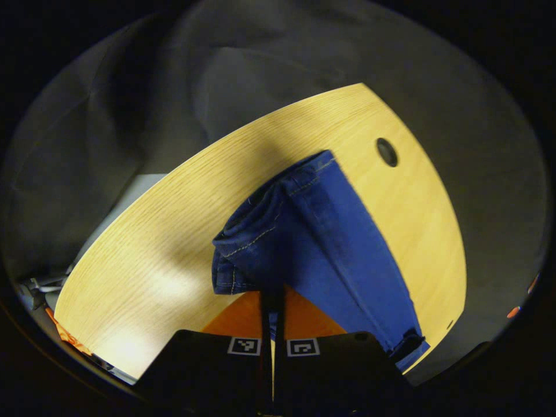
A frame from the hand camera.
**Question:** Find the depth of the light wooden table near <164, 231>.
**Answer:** 5.2 inches

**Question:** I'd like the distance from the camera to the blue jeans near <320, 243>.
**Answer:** 7.1 inches

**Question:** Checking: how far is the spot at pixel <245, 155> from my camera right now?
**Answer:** 6.6 inches

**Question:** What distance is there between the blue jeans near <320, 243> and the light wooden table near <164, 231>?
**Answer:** 5.8 inches

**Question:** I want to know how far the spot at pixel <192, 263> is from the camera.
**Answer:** 5.4 inches

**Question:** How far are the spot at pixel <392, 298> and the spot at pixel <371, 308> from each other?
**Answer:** 2.1 inches

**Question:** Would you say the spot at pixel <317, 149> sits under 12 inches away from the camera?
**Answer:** yes

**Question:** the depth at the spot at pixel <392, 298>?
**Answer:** 8.5 inches

